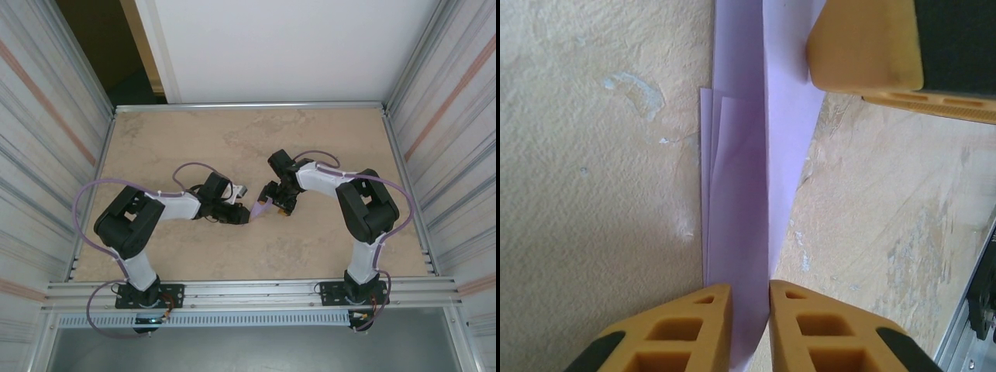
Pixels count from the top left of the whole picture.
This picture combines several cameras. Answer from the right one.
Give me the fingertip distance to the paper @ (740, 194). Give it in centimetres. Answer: The fingertips are 3.1 centimetres from the paper @ (740, 194).
